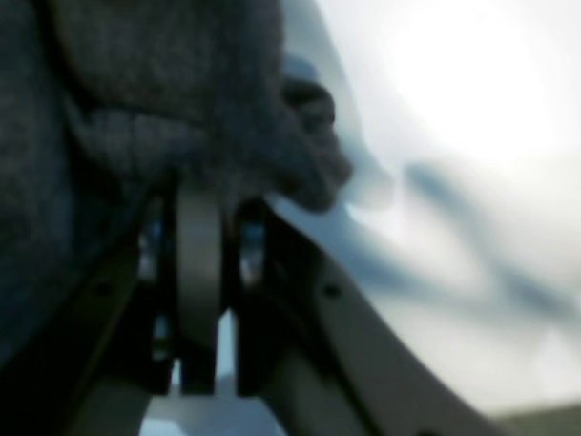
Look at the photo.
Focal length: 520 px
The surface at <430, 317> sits 14.0cm from the camera.
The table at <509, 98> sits 12.4cm from the camera.
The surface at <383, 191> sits 13.2cm from the camera.
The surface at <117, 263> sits 8.7cm from the camera.
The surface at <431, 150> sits 12.8cm from the camera.
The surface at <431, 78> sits 12.4cm from the camera.
